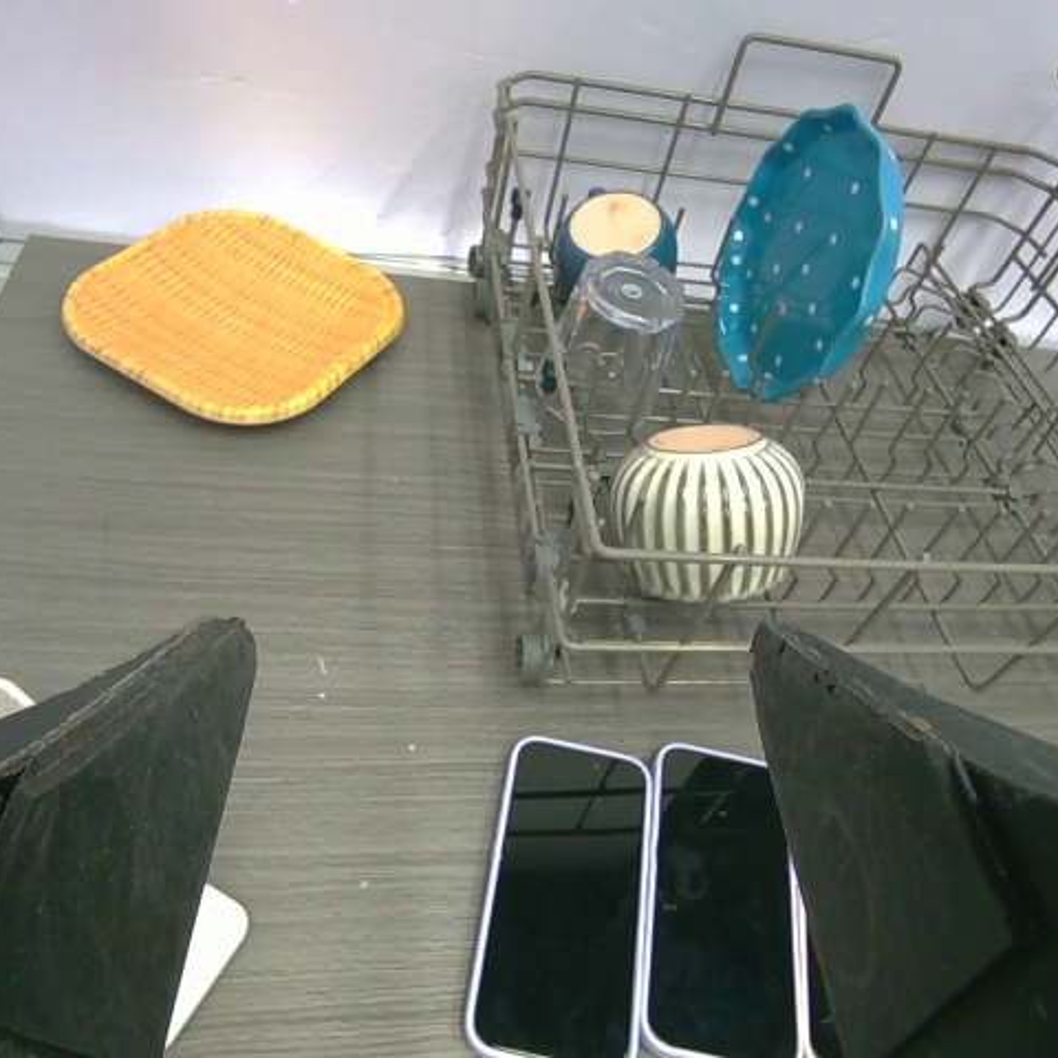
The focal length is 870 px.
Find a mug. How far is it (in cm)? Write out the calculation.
Position in the image: (609, 221)
Opposite edges: (554, 250), (669, 219)
Size in pixels = √((669 - 554)² + (250 - 219)²) = 119 px
True size ≈ 8.0 cm
Distance = focal length × true size / size in pixels = 870 × 8.0 / 119 = 58.5 cm
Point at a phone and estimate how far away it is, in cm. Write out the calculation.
Position in the image: (554, 981)
Opposite edges: (485, 894), (644, 903)
Size in pixels = √((644 - 485)² + (903 - 894)²) = 159 px
True size ≈ 7.5 cm
Distance = focal length × true size / size in pixels = 870 × 7.5 / 159 = 41.0 cm
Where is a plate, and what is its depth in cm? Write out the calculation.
Position in the image: (810, 254)
Opposite edges: (743, 388), (874, 126)
Size in pixels = √((874 - 743)² + (388 - 126)²) = 293 px
True size ≈ 19.0 cm
Distance = focal length × true size / size in pixels = 870 × 19.0 / 293 = 56.4 cm
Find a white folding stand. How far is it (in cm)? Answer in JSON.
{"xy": [221, 924], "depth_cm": 37.2}
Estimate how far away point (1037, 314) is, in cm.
81.8
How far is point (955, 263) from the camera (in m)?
0.798
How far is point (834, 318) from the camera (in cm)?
53.9
